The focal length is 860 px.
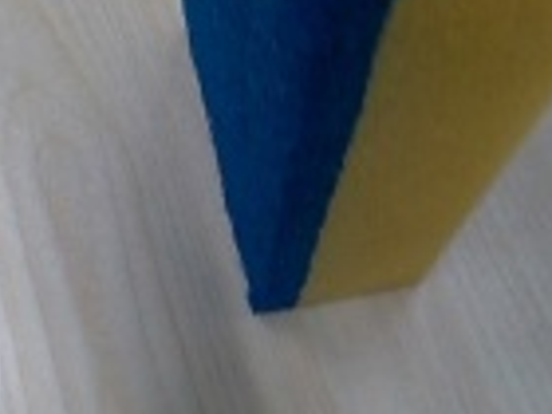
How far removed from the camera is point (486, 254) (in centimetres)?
17.2

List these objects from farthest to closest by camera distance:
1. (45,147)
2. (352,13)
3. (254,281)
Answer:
1. (45,147)
2. (254,281)
3. (352,13)

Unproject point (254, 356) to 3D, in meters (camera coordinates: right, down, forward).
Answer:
(-0.004, 0.029, 0.163)

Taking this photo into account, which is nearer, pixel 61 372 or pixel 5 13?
pixel 61 372

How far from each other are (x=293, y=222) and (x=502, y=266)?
6.6 cm

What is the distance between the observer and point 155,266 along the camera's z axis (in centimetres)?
16.8

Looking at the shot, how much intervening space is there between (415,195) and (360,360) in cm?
5.2

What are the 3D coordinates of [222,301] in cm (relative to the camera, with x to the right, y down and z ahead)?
(-1.1, 1.8, 16.6)

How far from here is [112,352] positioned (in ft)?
0.531

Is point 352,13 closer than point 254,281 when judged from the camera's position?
Yes

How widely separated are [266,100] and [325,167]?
0.011 m

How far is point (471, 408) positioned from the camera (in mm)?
161

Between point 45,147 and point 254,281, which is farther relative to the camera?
point 45,147

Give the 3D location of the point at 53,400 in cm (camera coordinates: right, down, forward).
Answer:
(-4.2, 3.6, 15.8)

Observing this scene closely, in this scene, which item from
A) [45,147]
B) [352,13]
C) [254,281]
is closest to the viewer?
[352,13]

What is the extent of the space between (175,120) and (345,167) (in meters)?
0.081

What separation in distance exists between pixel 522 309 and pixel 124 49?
0.322 feet

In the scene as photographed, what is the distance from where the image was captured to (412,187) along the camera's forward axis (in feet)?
0.385

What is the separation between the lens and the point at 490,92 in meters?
0.095

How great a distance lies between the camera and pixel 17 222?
170 mm

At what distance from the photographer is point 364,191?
0.115m

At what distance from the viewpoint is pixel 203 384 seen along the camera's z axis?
6.32 inches
